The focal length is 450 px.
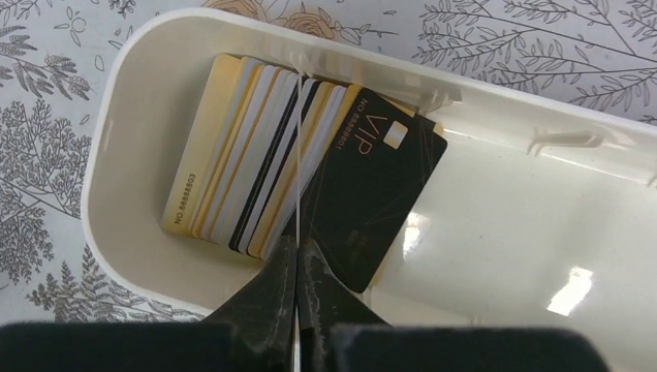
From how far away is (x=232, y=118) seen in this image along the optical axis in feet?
0.652

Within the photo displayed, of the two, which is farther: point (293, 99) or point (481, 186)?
point (481, 186)

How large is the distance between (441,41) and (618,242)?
12.5cm

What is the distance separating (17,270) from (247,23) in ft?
0.682

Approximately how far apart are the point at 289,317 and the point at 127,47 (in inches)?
4.61

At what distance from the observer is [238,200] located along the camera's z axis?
0.201 meters

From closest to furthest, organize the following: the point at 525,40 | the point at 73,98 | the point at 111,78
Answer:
the point at 111,78
the point at 525,40
the point at 73,98

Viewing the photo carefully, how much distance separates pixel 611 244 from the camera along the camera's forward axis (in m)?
0.215

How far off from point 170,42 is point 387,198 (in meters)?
0.115

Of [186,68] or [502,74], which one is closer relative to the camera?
[186,68]

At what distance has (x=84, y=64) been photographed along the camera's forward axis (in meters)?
0.235

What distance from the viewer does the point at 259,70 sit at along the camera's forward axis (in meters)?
0.197

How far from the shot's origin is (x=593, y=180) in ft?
0.705

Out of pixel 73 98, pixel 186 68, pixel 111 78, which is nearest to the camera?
pixel 111 78

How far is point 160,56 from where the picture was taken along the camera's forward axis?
167 millimetres

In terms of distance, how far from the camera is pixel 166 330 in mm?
33

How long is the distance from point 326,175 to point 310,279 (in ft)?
0.329

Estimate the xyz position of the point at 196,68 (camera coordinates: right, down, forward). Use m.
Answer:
(-0.058, -0.052, 0.194)

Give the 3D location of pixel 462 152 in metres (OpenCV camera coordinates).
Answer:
(0.064, -0.016, 0.220)

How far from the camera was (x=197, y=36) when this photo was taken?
0.551ft

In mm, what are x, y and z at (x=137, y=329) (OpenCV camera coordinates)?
(-14, 11, 33)

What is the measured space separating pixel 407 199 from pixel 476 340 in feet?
0.600

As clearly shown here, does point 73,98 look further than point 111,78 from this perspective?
Yes
